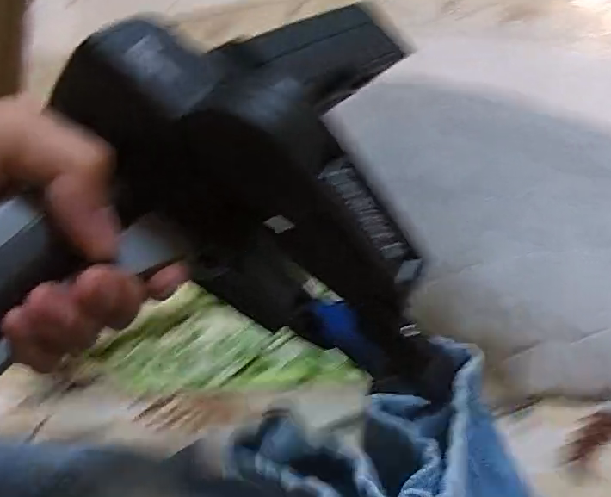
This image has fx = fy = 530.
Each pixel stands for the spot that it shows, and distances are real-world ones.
The estimated distance from point column 239, row 168 to point column 610, row 145 is 57 centimetres.
Subtracting the depth of point column 239, row 168 from that of point column 378, row 114 gives 57 centimetres.
The image puts point column 610, row 145 at a depth of 55 centimetres.
The vector from point column 378, row 114 to point column 105, row 418 has a length of 50 centimetres.
Point column 433, row 163 has a depth from the camera of 60 centimetres.
Point column 490, row 45 is at a depth of 86 centimetres.
The real-world distance between point column 184, row 26 and point column 490, row 45 is approximately 63 centimetres.
